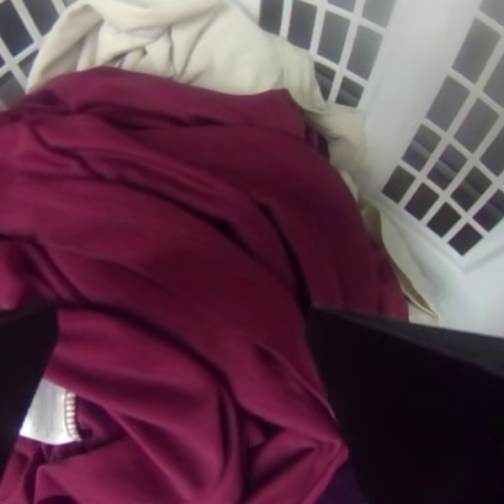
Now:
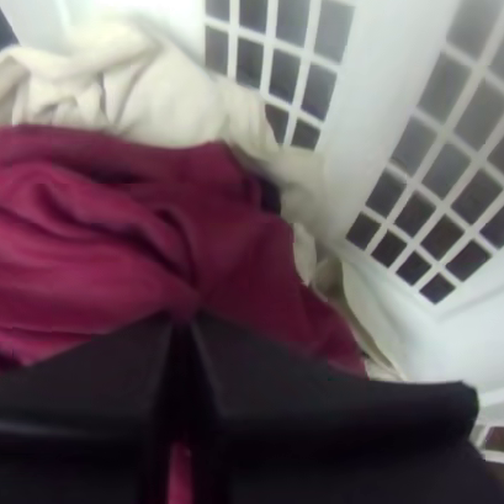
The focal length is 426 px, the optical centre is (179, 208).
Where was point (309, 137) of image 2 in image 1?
[349, 96]
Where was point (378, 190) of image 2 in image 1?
[414, 145]
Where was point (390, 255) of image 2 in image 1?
[422, 207]
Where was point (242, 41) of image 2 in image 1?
[296, 4]
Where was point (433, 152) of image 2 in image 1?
[465, 109]
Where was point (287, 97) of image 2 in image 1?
[334, 57]
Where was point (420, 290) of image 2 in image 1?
[449, 240]
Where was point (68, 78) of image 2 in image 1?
[142, 28]
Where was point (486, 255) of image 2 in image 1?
out of view
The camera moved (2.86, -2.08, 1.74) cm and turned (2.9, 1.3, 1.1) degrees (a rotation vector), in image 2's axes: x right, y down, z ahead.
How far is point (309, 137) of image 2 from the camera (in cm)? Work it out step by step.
Match in image 1: (349, 96)
Lens distortion: too large to triangulate
Depth ~ 23.6 cm
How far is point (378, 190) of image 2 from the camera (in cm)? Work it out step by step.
Match in image 1: (414, 145)
Lens distortion: too large to triangulate
Depth ~ 22.2 cm
